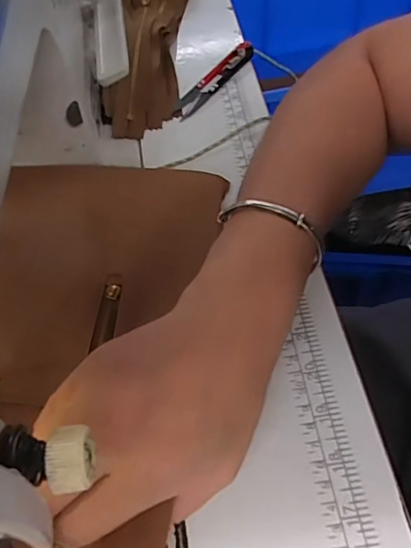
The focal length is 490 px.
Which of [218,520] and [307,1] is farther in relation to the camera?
[307,1]

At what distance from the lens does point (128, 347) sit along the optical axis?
234 mm

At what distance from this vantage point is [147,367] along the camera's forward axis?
0.223m

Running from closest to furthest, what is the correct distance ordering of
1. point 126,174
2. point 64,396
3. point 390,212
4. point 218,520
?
point 64,396 < point 218,520 < point 126,174 < point 390,212

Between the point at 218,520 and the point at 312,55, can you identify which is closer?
the point at 218,520

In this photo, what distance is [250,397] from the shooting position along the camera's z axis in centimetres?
23.6

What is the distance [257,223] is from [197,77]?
43.8 cm

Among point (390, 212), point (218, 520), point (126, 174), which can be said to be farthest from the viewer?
point (390, 212)

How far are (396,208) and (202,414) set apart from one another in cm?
66.6

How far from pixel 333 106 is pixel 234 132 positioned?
0.383ft

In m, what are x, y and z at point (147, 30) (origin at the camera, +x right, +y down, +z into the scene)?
(-0.052, -0.220, 0.435)

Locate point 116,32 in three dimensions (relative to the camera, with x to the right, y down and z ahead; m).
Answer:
(-0.069, -0.186, 0.370)

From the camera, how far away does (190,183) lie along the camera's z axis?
0.360 metres

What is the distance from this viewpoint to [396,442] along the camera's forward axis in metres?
0.434

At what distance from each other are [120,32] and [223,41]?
0.749ft

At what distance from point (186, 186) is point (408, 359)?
0.270 m

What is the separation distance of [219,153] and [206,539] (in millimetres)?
263

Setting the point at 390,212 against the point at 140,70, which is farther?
the point at 390,212

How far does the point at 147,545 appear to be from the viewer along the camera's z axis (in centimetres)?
22.6

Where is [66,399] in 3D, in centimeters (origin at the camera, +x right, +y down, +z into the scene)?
(-6.6, 5.9, 23.2)

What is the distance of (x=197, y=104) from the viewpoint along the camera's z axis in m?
0.414

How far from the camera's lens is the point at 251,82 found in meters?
0.430

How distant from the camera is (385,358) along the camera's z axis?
1.529 feet
